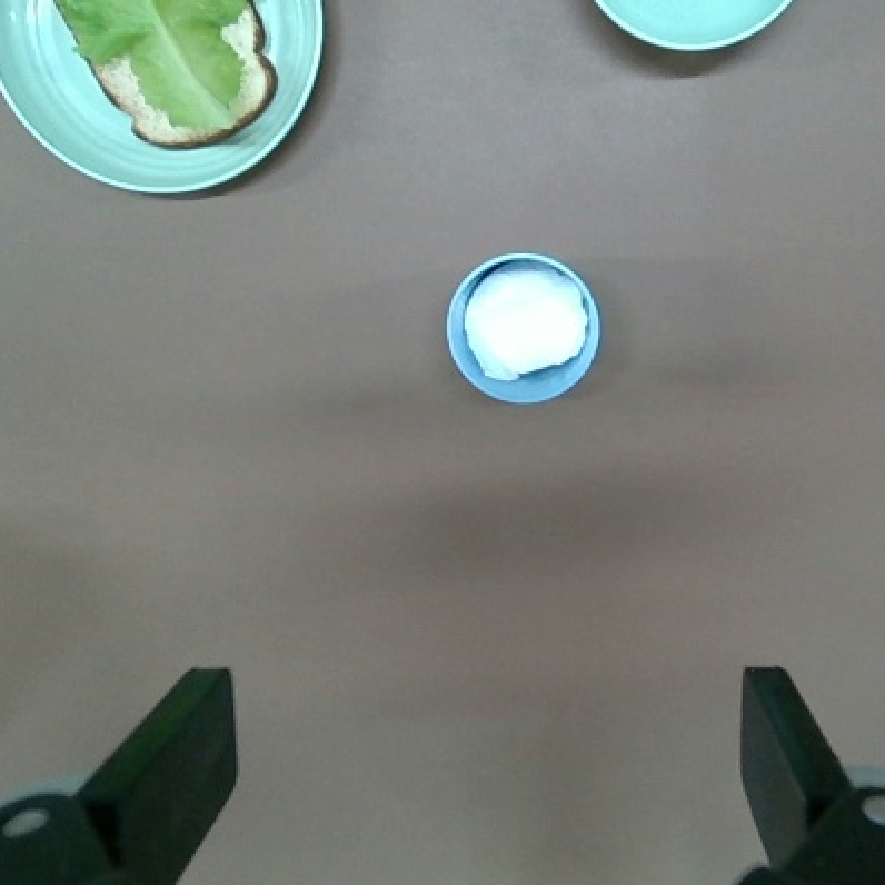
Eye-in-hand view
Query: How much should the hand move in the plane at right angles to the fingers to point right at the sky blue cup at column 541, row 385 (cm)? Just the number. Use signs: + is right and down.
Result: [0.8, -1.8]
Query: What is the forward (approach-axis) distance from the jaw tips to the sky blue cup at column 541, row 385 (cm)? Just the number.
Result: 33.8
